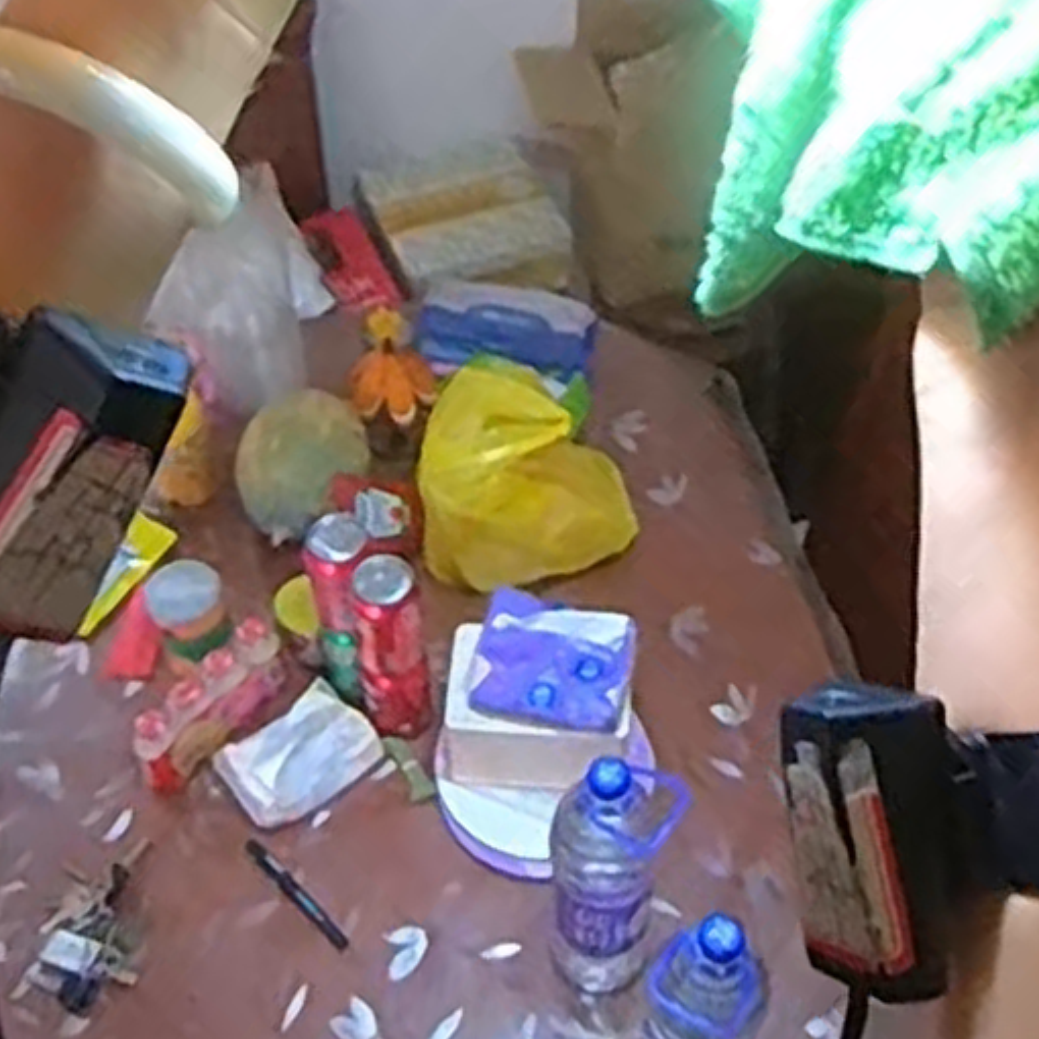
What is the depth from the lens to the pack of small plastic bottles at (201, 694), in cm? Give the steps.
Opposite edges: (140, 769), (283, 644)
Physical span parallel to the image plane ~ 18.8 cm
Apparent span = sqrt((283 - 140)**2 + (769 - 644)**2) = 190 px
Focal length ~ 1320 px
Depth = focal length * physical span / apparent span = 1320 * 18.8 / 190 = 130.6 cm
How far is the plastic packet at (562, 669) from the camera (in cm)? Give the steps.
Opposite edges: (475, 647), (631, 680)
Physical span parallel to the image plane ~ 14.1 cm
Apparent span = sqrt((631 - 475)**2 + (680 - 647)**2) = 159 px
Depth = focal length * physical span / apparent span = 1320 * 14.1 / 159 = 117.1 cm
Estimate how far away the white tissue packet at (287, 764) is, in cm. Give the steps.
Opposite edges: (238, 804), (363, 715)
Physical span parallel to the image plane ~ 15.0 cm
Apparent span = sqrt((363 - 238)**2 + (804 - 715)**2) = 153 px
Depth = focal length * physical span / apparent span = 1320 * 15.0 / 153 = 129.4 cm
